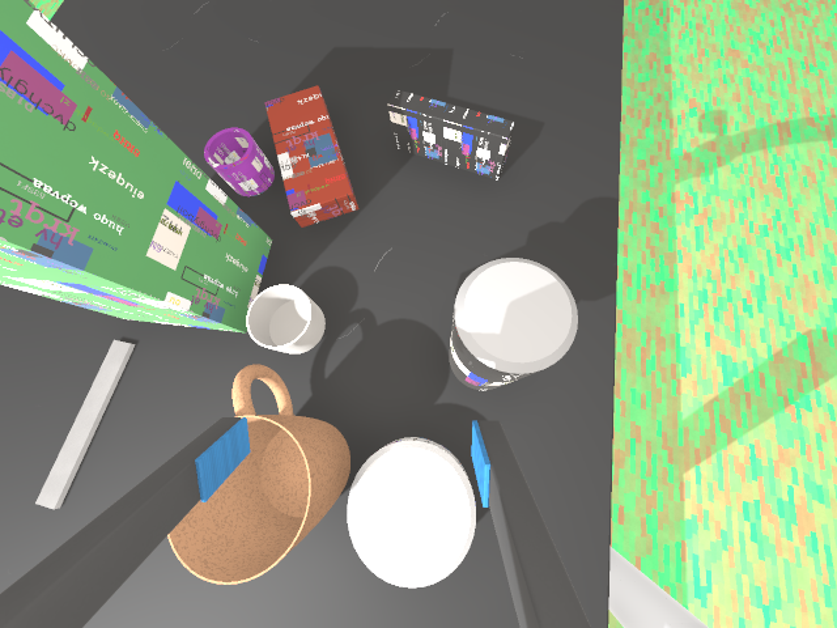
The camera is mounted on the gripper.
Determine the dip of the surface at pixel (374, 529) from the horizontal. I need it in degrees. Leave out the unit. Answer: 0
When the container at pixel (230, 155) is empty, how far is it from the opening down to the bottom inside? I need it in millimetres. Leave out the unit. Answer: 33
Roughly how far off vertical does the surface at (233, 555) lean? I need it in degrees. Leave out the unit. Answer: 1
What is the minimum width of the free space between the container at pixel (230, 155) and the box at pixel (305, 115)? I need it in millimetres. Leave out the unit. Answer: 14
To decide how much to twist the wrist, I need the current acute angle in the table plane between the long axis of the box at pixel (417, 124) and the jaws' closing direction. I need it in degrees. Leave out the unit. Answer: 24
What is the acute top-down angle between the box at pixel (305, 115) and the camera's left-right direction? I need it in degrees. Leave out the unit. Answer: 72
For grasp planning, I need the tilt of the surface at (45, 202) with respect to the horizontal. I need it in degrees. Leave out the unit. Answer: 90
